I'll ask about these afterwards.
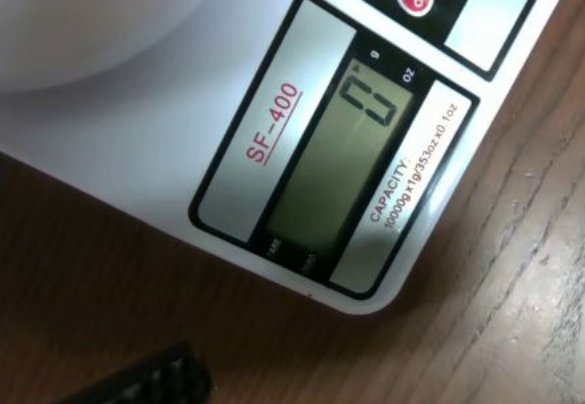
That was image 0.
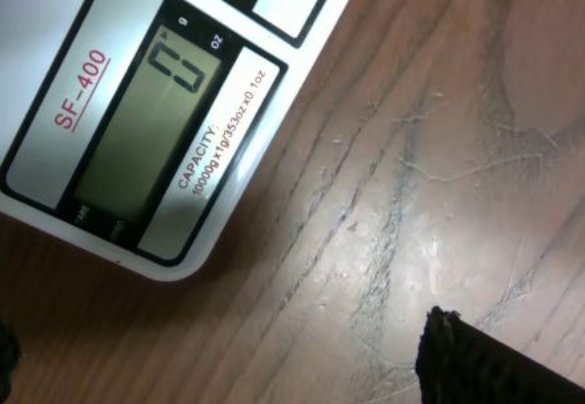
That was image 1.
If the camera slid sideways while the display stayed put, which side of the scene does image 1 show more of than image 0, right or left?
right

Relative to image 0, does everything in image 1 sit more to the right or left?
left

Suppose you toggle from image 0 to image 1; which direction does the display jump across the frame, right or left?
left

